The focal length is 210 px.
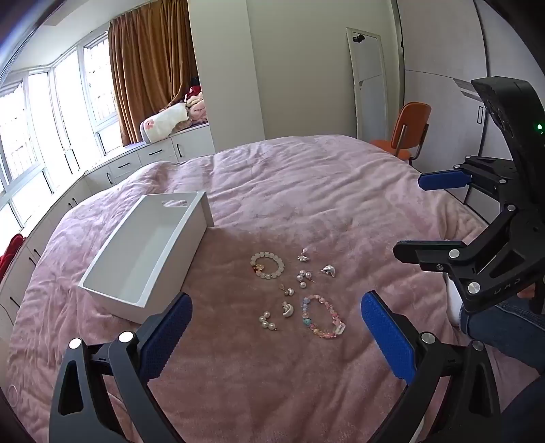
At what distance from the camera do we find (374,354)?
0.258 m

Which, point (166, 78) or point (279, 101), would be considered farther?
point (166, 78)

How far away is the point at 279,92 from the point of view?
1.284m

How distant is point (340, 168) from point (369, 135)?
1.372 meters

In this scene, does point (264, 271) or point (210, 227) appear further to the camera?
point (210, 227)

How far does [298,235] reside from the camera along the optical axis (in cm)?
45.7

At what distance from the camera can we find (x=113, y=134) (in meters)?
1.721

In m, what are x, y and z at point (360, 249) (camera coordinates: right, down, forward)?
(0.177, 0.030, 0.403)

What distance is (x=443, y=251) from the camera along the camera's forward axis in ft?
0.322

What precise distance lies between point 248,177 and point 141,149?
1.463 metres

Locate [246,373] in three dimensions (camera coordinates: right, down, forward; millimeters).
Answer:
(-41, 200, 253)

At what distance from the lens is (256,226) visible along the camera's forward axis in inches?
19.37

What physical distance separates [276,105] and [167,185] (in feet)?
3.557

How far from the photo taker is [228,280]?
0.382 metres

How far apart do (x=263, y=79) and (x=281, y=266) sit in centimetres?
141.3

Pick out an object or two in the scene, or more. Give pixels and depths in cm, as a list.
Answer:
- pink bed [307,191]: 57.8 cm

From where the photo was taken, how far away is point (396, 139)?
0.891 m

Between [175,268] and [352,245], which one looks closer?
[175,268]
